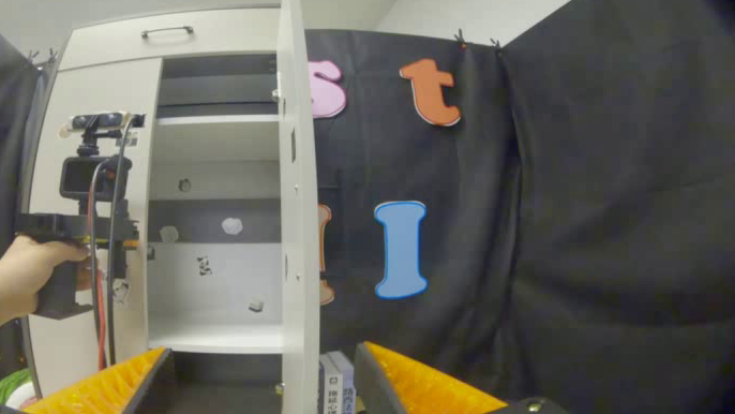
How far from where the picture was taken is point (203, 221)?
0.77 m

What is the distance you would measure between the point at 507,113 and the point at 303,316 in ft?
3.55

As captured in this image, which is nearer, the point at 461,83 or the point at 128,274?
the point at 128,274

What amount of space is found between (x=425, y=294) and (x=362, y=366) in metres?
0.88

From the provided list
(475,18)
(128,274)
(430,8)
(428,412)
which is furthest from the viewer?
(430,8)

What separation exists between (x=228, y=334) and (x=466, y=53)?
49.41 inches

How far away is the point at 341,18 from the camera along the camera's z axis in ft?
6.96

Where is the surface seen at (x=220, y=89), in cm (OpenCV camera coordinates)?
(-33.2, -32.1, 71.2)

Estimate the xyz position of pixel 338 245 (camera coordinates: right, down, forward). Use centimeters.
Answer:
(-7.9, 11.8, 93.6)

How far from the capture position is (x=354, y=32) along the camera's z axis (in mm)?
1059

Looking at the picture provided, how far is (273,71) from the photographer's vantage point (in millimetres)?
667

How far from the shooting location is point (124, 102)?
1.575 ft

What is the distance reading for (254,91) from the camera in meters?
0.77

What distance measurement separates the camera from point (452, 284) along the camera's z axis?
3.275 ft

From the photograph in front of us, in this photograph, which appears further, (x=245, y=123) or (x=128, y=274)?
(x=245, y=123)

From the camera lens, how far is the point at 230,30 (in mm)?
570

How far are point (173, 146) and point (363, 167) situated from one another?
0.53 metres

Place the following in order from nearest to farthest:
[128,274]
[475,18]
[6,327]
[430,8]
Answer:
1. [128,274]
2. [6,327]
3. [475,18]
4. [430,8]

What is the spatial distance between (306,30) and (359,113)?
0.40 metres

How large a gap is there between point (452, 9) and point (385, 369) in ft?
6.00

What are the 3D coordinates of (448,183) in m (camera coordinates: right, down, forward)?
(0.251, -0.077, 1.032)

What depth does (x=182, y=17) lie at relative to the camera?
0.55 metres

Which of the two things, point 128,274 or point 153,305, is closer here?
point 128,274
